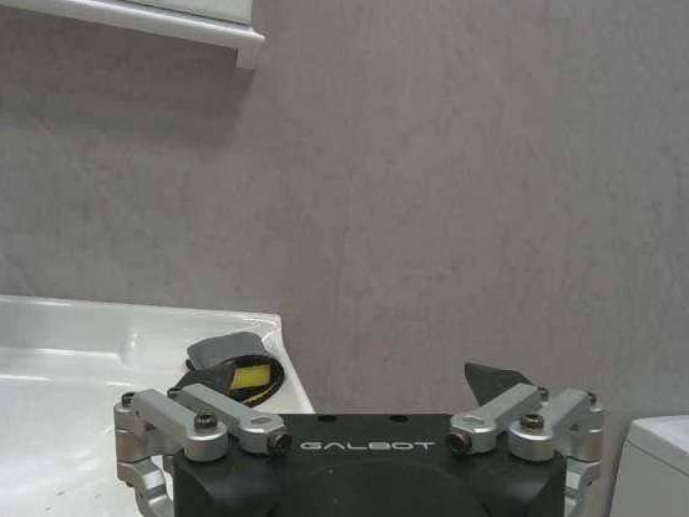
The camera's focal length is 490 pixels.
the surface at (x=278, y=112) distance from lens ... 73 centimeters
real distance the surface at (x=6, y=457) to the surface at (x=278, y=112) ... 57 centimeters
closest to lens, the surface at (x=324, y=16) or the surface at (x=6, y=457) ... the surface at (x=6, y=457)
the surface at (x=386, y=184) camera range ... 79 centimeters
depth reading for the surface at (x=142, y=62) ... 67 centimeters
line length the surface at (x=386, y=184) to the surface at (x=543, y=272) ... 33 centimeters
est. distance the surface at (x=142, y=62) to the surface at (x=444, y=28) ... 47 centimeters
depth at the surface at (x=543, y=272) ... 88 centimeters
